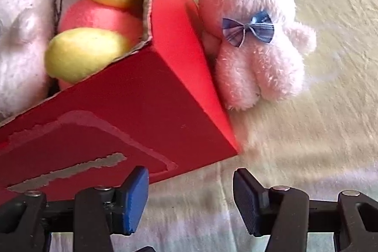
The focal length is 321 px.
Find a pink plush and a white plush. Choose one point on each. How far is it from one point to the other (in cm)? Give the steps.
Pink plush: at (255, 44), depth ≈ 23.8 cm
White plush: at (15, 49), depth ≈ 17.9 cm
Difference across the image ≈ 16.0 cm
Depth difference = 23.8 - 17.9 = 5.9 cm
Total distance = sqrt(difference across the image^2 + depth difference^2) = sqrt(16.0^2 + 5.9^2) = 17.1 cm
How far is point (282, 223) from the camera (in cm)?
7.4
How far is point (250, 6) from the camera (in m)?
0.238
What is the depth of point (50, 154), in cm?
19.9
